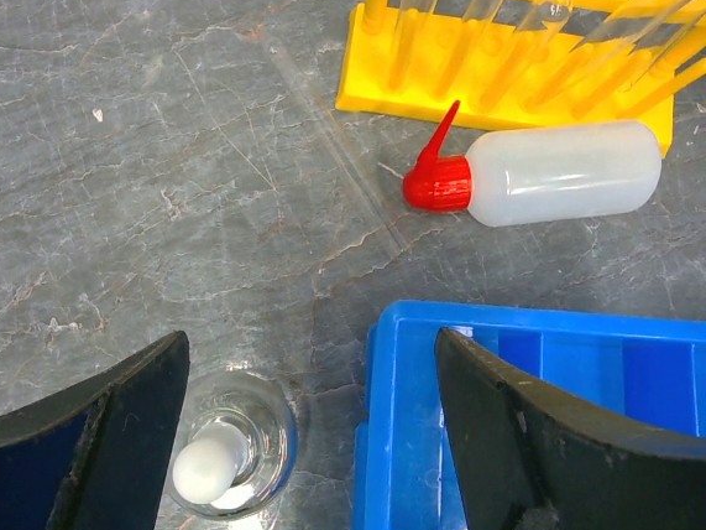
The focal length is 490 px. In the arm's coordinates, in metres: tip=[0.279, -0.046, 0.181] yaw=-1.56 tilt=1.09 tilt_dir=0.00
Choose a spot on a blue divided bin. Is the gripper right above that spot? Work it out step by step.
Blue divided bin: pixel (638, 367)
Going straight down, the gripper lands at: (312, 365)
Error right in the image ≈ 0.204 m
Error up in the image ≈ -0.003 m
Image right, in the arm's axes = (cos(yaw), sin(yaw)) = (cos(-1.56), sin(-1.56)) = (0.011, -1.000)
Image up, in the arm's axes = (-sin(yaw), cos(yaw)) = (1.000, 0.011)
Move = error right · image right + error up · image up = 0.204 · (0.011, -1.000) + (-0.003) · (1.000, 0.011) = (-0.001, -0.204) m
Goal = tip + move = (0.279, -0.046) + (-0.001, -0.204) = (0.278, -0.250) m
Length of the move = √((-0.001)² + (-0.204)²) = 0.204 m
Lined up (within 0.02 m)? 0.204 ≥ 0.02, so no
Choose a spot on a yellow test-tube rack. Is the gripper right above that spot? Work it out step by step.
Yellow test-tube rack: pixel (397, 67)
Going straight down, the gripper lands at: (312, 365)
Error right in the image ≈ 0.055 m
Error up in the image ≈ 0.184 m
Image right, in the arm's axes = (cos(yaw), sin(yaw)) = (cos(-1.56), sin(-1.56)) = (0.011, -1.000)
Image up, in the arm's axes = (-sin(yaw), cos(yaw)) = (1.000, 0.011)
Move = error right · image right + error up · image up = 0.055 · (0.011, -1.000) + 0.184 · (1.000, 0.011) = (0.185, -0.053) m
Goal = tip + move = (0.279, -0.046) + (0.185, -0.053) = (0.464, -0.099) m
Length of the move = √(0.185² + (-0.053)²) = 0.192 m
Lined up (within 0.02 m)? 0.192 ≥ 0.02, so no
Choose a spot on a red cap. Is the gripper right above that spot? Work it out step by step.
Red cap: pixel (438, 185)
Going straight down, the gripper lands at: (312, 365)
Error right in the image ≈ 0.077 m
Error up in the image ≈ 0.105 m
Image right, in the arm's axes = (cos(yaw), sin(yaw)) = (cos(-1.56), sin(-1.56)) = (0.011, -1.000)
Image up, in the arm's axes = (-sin(yaw), cos(yaw)) = (1.000, 0.011)
Move = error right · image right + error up · image up = 0.077 · (0.011, -1.000) + 0.105 · (1.000, 0.011) = (0.106, -0.076) m
Goal = tip + move = (0.279, -0.046) + (0.106, -0.076) = (0.385, -0.122) m
Length of the move = √(0.106² + (-0.076)²) = 0.130 m
Lined up (within 0.02 m)? 0.130 ≥ 0.02, so no
